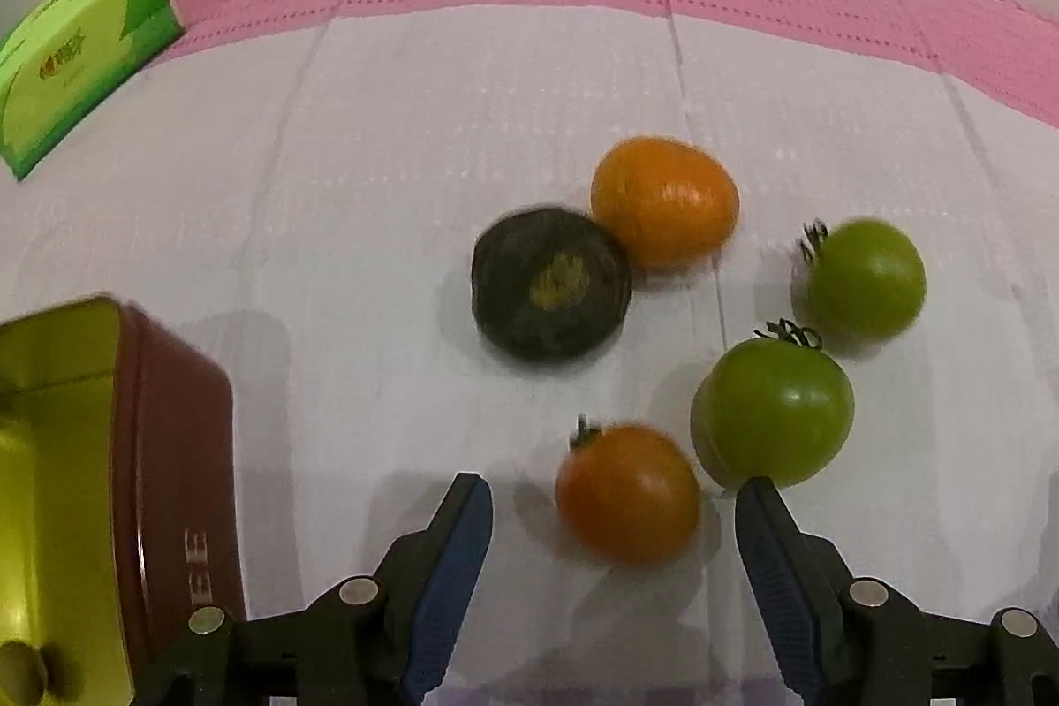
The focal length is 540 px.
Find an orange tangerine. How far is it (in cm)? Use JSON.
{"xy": [663, 202], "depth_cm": 13.1}
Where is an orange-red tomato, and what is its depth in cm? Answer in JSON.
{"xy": [627, 492], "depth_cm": 10.6}
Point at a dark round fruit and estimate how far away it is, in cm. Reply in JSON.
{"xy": [551, 293], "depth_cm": 12.6}
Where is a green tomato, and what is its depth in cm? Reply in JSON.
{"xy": [773, 411], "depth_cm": 11.3}
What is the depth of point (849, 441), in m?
0.143
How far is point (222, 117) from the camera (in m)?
0.169
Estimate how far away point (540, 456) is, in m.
0.134
